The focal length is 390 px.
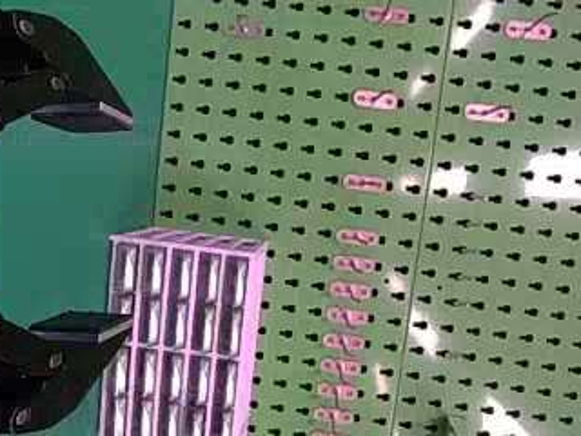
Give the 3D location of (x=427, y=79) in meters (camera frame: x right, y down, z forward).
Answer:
(0.251, -0.253, 0.708)

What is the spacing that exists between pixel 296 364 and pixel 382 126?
47.3 cm

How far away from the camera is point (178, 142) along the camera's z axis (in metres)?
0.730

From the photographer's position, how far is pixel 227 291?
1.920ft

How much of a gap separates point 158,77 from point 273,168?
0.254 metres

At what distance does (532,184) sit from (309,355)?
0.517 meters

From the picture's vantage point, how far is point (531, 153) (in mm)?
691

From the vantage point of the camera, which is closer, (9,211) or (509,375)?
(9,211)

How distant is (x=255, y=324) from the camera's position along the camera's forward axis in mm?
691

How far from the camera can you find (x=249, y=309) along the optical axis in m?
0.618

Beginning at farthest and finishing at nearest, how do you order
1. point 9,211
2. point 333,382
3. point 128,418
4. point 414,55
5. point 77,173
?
point 333,382
point 414,55
point 128,418
point 77,173
point 9,211

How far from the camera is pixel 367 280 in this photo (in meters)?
0.727

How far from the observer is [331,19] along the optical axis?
2.286 ft

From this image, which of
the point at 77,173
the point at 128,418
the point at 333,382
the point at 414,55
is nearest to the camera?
the point at 77,173

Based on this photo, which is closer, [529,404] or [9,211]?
[9,211]

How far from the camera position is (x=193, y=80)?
721mm

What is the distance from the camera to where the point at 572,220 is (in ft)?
2.279

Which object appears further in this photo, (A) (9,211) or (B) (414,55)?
(B) (414,55)

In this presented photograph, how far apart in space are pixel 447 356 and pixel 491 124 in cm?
43.6

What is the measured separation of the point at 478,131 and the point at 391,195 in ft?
0.629

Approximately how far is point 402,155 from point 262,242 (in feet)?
0.979

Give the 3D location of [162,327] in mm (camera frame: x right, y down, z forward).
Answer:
(-193, 167, 596)

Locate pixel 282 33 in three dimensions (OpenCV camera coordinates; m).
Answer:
(-0.014, -0.331, 0.705)
